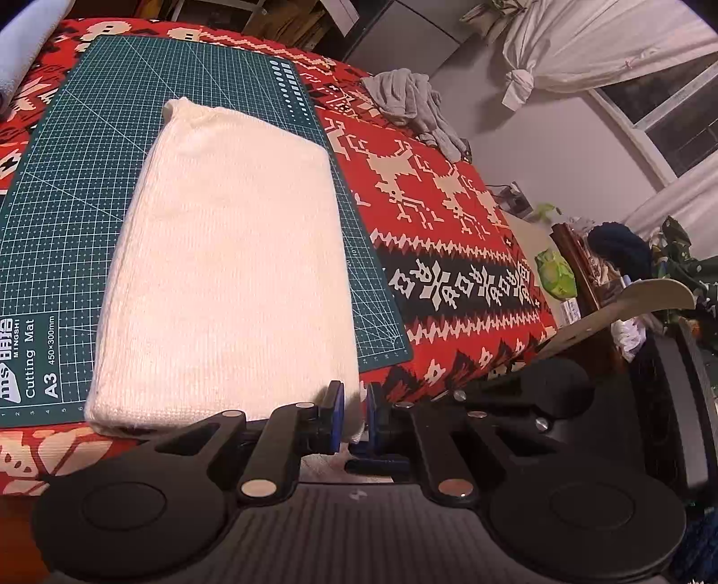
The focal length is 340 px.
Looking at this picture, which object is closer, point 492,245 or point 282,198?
point 282,198

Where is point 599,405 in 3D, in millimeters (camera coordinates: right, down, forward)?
(137, 53, 149)

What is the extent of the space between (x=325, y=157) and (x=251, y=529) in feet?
0.84

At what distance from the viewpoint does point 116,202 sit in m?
0.17

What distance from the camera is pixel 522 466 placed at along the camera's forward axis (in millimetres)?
62

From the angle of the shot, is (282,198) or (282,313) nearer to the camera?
(282,313)

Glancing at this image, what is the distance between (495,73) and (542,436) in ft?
6.08

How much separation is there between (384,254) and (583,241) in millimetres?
917

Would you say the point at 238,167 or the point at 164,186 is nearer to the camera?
the point at 164,186

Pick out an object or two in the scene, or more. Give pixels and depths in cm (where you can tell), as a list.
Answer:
- green cutting mat (67, 189)
- red patterned cloth (449, 234): 37.8 cm
- cream sweater (229, 270): 16.0 cm

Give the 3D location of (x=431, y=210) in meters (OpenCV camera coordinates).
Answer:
(0.087, -0.124, 0.380)

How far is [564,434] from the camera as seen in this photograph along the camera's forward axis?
150 mm

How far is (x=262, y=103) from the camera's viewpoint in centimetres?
29.8

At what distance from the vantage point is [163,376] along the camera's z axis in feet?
0.38

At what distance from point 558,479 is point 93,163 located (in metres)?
0.29

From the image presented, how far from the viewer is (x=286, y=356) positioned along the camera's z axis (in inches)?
6.16

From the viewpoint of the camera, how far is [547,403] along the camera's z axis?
16.4 centimetres

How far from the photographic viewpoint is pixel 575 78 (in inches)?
35.90
